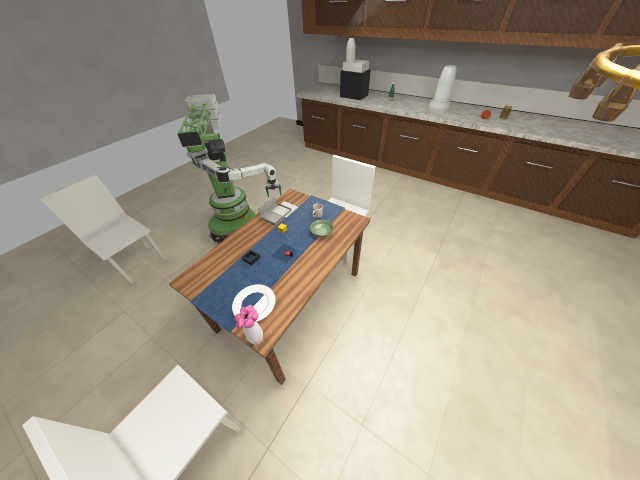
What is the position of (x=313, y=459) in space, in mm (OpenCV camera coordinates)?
(-41, 1386, 1567)

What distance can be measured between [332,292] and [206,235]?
1729mm

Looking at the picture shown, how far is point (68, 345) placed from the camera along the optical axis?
2126 mm

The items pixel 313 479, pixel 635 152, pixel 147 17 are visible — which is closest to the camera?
pixel 313 479

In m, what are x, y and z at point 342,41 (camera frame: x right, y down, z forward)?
(0.365, -3.222, 4.029)

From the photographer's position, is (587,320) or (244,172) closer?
(244,172)

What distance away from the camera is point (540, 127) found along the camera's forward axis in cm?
280.2

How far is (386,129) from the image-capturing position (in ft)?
11.83

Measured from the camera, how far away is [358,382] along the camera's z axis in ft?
6.12

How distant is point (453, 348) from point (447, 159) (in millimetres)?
2474

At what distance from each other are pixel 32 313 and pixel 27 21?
14.414 feet

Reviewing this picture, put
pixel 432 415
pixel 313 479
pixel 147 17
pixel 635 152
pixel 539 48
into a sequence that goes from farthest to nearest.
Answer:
pixel 147 17 > pixel 539 48 > pixel 635 152 > pixel 432 415 > pixel 313 479

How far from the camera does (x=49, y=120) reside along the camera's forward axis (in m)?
4.18

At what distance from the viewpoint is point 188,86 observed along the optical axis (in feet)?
19.02

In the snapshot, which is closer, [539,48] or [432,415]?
[432,415]

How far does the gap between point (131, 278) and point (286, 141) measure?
3492 millimetres

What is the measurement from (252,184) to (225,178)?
2.06 meters

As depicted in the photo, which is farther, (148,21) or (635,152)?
(148,21)

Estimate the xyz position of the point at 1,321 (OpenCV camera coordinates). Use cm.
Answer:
(-295.5, 75.6, 230.3)

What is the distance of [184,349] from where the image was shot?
2074 mm

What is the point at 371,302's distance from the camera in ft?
7.65

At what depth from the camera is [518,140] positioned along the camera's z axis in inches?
111.91

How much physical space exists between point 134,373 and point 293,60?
17.389ft
